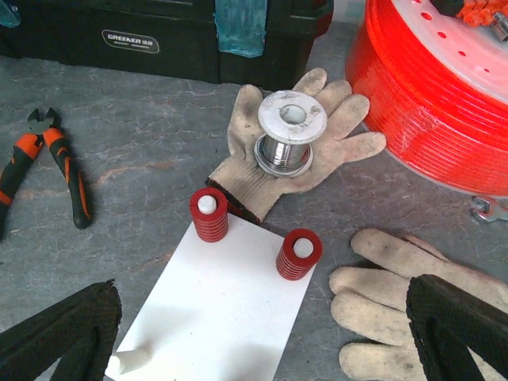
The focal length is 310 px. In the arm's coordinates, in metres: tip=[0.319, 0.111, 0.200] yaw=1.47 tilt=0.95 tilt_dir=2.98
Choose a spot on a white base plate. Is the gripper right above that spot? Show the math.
White base plate: pixel (216, 317)
Going straight down, the gripper lands at: (239, 327)
Error right in the image ≈ -0.020 m
Error up in the image ≈ 0.007 m
Image right, in the arm's axes = (cos(yaw), sin(yaw)) = (cos(1.47), sin(1.47)) = (0.101, 0.995)
Image up, in the arm's axes = (-sin(yaw), cos(yaw)) = (-0.995, 0.101)
Move = error right × image right + error up × image up = -0.020 × (0.101, 0.995) + 0.007 × (-0.995, 0.101) = (-0.009, -0.019) m
New position = tip + move = (0.319, 0.111) + (-0.009, -0.019) = (0.310, 0.092) m
Distance to move = √((-0.009)² + (-0.019)²) = 0.021 m
Lined up (within 0.02 m)? 0.021 ≥ 0.02, so no
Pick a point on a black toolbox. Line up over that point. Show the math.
Black toolbox: pixel (161, 37)
Going straight down, the gripper lands at: (239, 327)
Error right in the image ≈ -0.089 m
Error up in the image ≈ 0.267 m
Image right, in the arm's axes = (cos(yaw), sin(yaw)) = (cos(1.47), sin(1.47)) = (0.101, 0.995)
Image up, in the arm's axes = (-sin(yaw), cos(yaw)) = (-0.995, 0.101)
Move = error right × image right + error up × image up = -0.089 × (0.101, 0.995) + 0.267 × (-0.995, 0.101) = (-0.275, -0.062) m
New position = tip + move = (0.319, 0.111) + (-0.275, -0.062) = (0.044, 0.049) m
Distance to move = √((-0.275)² + (-0.062)²) = 0.282 m
Lined up before the move (within 0.02 m)? 0.282 ≥ 0.02, so no
